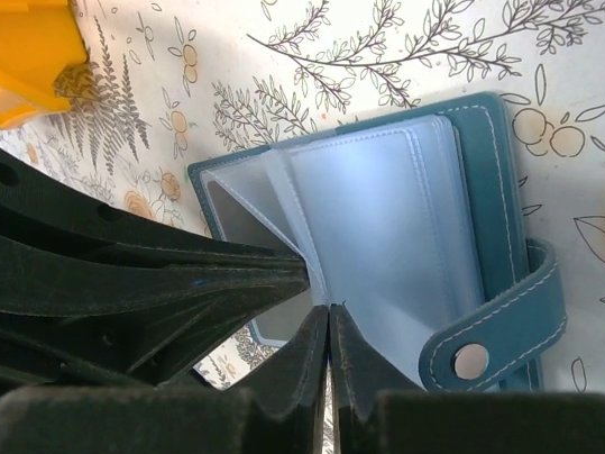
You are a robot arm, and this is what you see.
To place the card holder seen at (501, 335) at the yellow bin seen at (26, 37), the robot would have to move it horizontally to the left in the image.
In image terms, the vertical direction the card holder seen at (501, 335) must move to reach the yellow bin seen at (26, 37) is up.
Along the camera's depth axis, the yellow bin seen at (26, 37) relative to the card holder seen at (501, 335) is farther.
